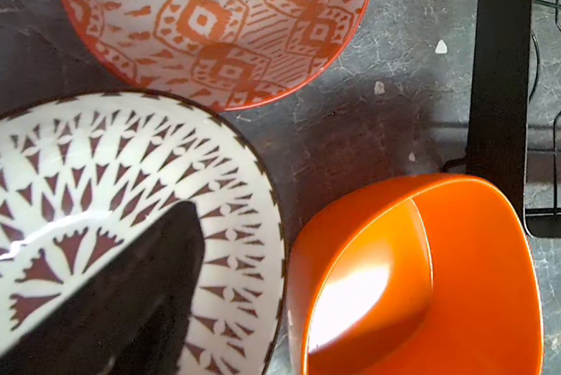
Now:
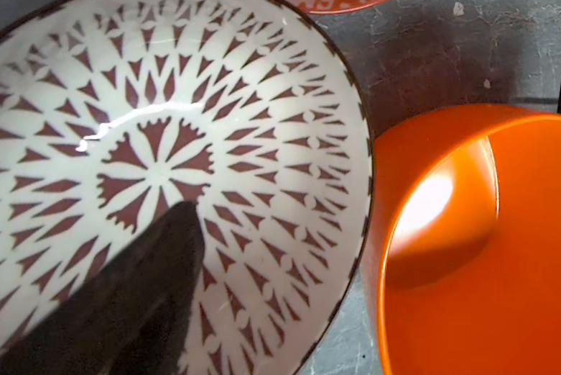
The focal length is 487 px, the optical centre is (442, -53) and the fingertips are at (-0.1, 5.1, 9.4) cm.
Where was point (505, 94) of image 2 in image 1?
[430, 164]
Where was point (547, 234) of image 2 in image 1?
[477, 298]
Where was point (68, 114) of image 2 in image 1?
out of view
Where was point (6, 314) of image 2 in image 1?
out of view
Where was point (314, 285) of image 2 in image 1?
out of view
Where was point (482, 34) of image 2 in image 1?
[404, 109]
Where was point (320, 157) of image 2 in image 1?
[237, 248]
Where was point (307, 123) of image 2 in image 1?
[224, 216]
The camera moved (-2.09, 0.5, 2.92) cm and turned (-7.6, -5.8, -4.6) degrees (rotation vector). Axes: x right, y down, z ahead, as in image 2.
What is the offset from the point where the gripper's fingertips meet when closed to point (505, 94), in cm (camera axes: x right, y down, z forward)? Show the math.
Match in image 1: (430, 164)
Lens distortion: small
With the camera's turn undone = (430, 164) rotated by (7.6, 5.8, 4.6) degrees = (465, 91)
Shift in x = 465 - 505 = -40 px
Pixels from centre = 465 - 442 = 23 px
Depth = (focal length * move right - pixels from centre * move ahead) / shift = (487 * (-2.09) - 23 * 2.92) / (-40) = (-1017.83 - 67.16) / (-40) = -1084.99 / (-40) = 27.1 cm
Right of the camera ~ 3.5 cm
Down from the camera ~ 7.7 cm
From the fingertips = (right, down, depth) - fingertips = (3.5, 7.7, 27.1) - (-0.1, 5.1, 9.4) = (3.6, 2.6, 17.7) cm
Between the fingers? no
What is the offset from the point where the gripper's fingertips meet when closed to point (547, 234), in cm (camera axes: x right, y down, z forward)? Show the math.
Match in image 1: (477, 298)
Lens distortion: small
With the camera's turn undone = (477, 298) rotated by (7.6, 5.8, 4.6) degrees = (498, 214)
Shift in x = 498 - 547 = -49 px
Pixels from centre = 498 - 442 = 56 px
Depth = (focal length * move right - pixels from centre * move ahead) / shift = (487 * (-2.09) - 56 * 2.92) / (-49) = (-1017.83 - 163.52) / (-49) = -1181.35 / (-49) = 24.1 cm
Right of the camera ~ 5.2 cm
Down from the camera ~ 13.3 cm
From the fingertips = (right, down, depth) - fingertips = (5.2, 13.3, 24.1) - (-0.1, 5.1, 9.4) = (5.3, 8.2, 14.7) cm
Between the fingers? no
